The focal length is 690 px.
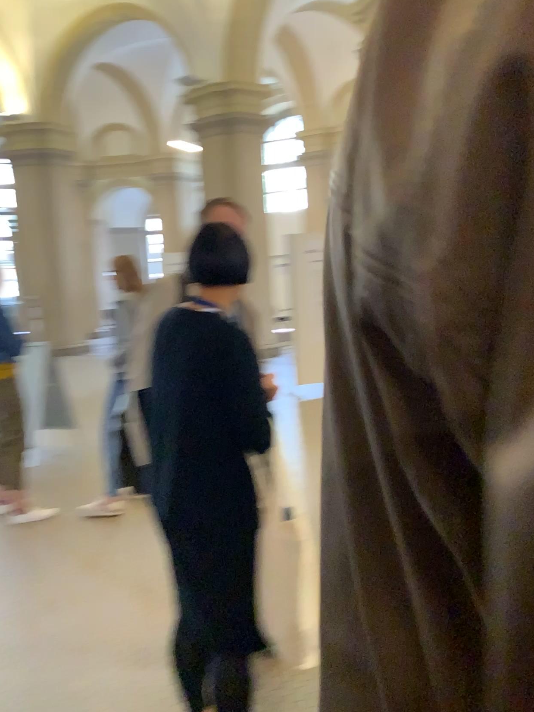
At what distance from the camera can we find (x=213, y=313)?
1.84 m

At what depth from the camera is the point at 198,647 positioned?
198 centimetres

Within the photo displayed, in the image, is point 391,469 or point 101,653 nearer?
point 391,469

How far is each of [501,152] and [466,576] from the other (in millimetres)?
109

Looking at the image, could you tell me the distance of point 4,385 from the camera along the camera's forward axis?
4374 millimetres

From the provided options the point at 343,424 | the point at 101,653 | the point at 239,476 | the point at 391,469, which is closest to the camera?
the point at 391,469

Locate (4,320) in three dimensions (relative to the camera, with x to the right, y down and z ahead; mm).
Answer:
(-1648, -221, 4368)

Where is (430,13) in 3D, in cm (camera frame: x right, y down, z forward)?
(4, -8, 17)

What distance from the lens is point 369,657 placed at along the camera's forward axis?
0.26 m

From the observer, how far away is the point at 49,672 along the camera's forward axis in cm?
263

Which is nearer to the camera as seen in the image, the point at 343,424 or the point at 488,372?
the point at 488,372

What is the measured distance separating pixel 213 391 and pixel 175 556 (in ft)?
1.68

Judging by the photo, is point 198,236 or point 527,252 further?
point 198,236

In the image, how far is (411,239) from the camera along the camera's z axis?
20 centimetres

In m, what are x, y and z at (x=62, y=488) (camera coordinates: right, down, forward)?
(-1.47, 0.96, 4.99)

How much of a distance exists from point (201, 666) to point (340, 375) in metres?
1.97

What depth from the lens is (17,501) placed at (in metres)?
4.45

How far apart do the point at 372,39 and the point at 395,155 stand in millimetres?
40

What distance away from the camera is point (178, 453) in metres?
1.84

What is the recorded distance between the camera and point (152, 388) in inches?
75.8

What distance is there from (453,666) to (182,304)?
176 centimetres

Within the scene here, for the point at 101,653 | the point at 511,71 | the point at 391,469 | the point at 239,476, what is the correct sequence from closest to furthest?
the point at 511,71 → the point at 391,469 → the point at 239,476 → the point at 101,653

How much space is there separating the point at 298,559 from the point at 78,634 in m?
1.51
